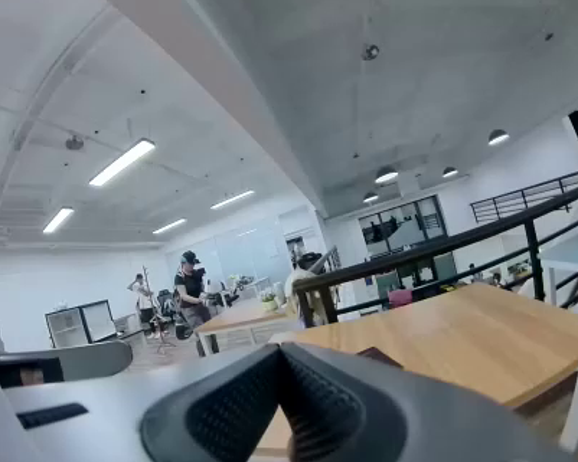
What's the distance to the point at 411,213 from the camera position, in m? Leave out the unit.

6.36

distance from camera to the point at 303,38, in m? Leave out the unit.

2.09

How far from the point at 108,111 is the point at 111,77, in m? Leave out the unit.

0.60

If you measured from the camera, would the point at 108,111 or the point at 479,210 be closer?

point at 108,111

